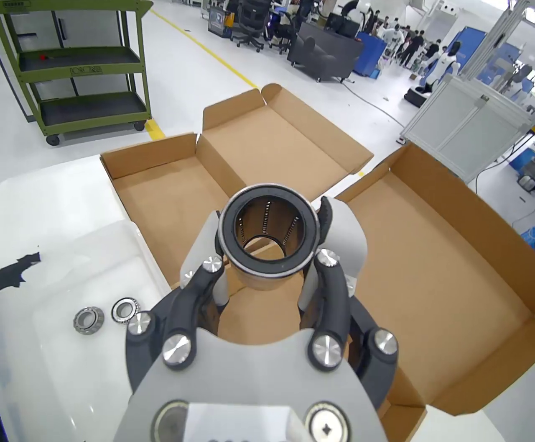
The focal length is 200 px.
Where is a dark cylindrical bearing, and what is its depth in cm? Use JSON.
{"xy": [273, 212], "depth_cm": 11.9}
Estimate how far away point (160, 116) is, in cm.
151.3
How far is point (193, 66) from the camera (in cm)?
215.7
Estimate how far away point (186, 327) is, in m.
0.064
